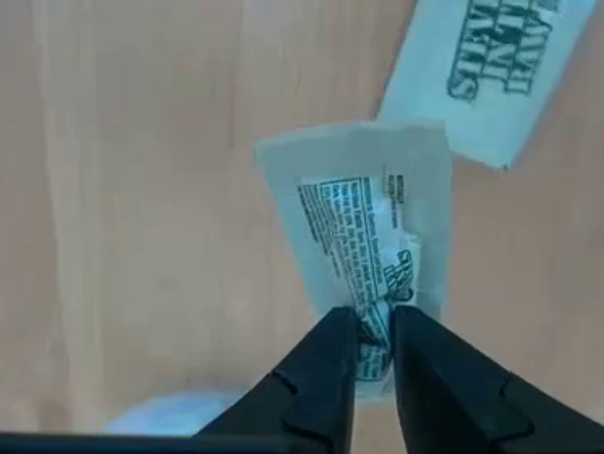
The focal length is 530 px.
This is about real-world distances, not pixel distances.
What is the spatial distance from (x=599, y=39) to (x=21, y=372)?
184 mm

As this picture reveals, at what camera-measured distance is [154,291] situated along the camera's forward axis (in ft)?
0.49

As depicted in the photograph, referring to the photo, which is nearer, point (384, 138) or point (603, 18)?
point (384, 138)

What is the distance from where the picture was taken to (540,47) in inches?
4.49

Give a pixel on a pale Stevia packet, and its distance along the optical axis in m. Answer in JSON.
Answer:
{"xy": [361, 226], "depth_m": 0.095}

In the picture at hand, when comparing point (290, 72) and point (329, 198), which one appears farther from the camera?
point (290, 72)

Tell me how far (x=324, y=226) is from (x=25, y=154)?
85 mm

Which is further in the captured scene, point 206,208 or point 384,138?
point 206,208

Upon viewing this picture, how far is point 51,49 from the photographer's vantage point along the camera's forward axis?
4.80 inches

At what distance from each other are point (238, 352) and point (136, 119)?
7.3 cm

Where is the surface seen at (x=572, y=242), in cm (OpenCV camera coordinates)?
(7.0, 0.4, 13.3)

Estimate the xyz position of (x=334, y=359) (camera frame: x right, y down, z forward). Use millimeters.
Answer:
(5, 20, 79)

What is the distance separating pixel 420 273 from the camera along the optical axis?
97 mm

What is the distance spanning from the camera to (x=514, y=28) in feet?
0.37

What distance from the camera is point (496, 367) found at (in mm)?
75

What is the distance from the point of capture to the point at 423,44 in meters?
0.12

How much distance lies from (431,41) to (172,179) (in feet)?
0.23

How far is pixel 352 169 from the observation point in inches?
3.61
